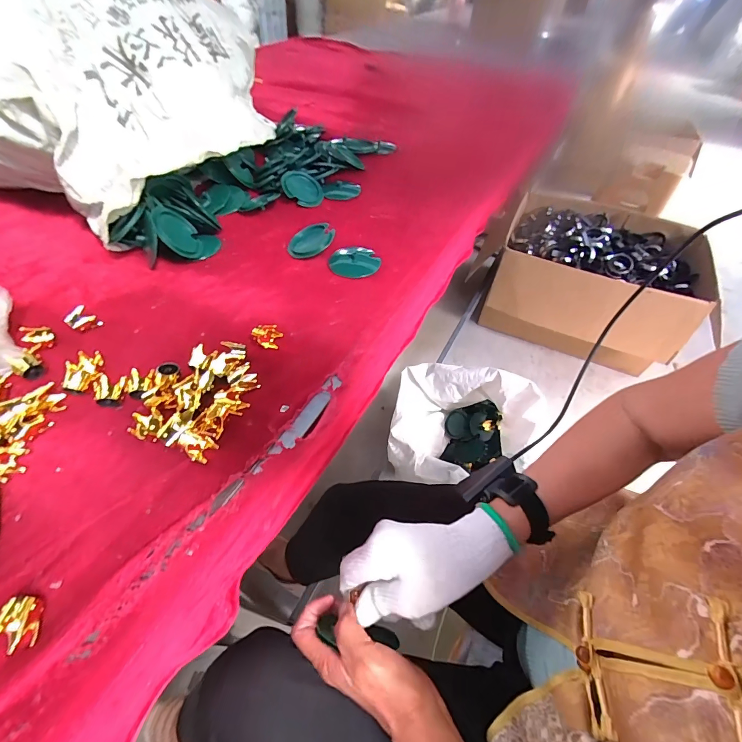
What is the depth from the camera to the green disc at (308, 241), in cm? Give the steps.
Edge pixels: (290, 256), (331, 227)
Physical span across the view ~ 7.6 cm
Apparent span = sqrt((331 - 290)**2 + (256 - 227)**2) = 50 px
Focal length ~ 360 px
Distance = focal length * physical span / apparent span = 360 * 7.6 / 50 = 54.7 cm
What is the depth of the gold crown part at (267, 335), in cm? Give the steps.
Edge pixels: (251, 334), (283, 334)
Physical span across the view ~ 3.8 cm
Apparent span = 283 - 251 = 32 px
Distance = focal length * physical span / apparent span = 360 * 3.8 / 32 = 42.8 cm
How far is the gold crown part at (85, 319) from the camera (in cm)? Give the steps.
Edge pixels: (76, 306), (100, 326)
Physical span across the view ~ 3.8 cm
Apparent span = sqrt((100 - 76)**2 + (326 - 306)**2) = 31 px
Distance = focal length * physical span / apparent span = 360 * 3.8 / 31 = 44.1 cm
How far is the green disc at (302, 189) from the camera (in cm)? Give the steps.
Edge pixels: (282, 175), (322, 201)
Physical span across the view ~ 8.7 cm
Apparent span = sqrt((322 - 282)**2 + (201 - 175)**2) = 48 px
Distance = focal length * physical span / apparent span = 360 * 8.7 / 48 = 65.2 cm
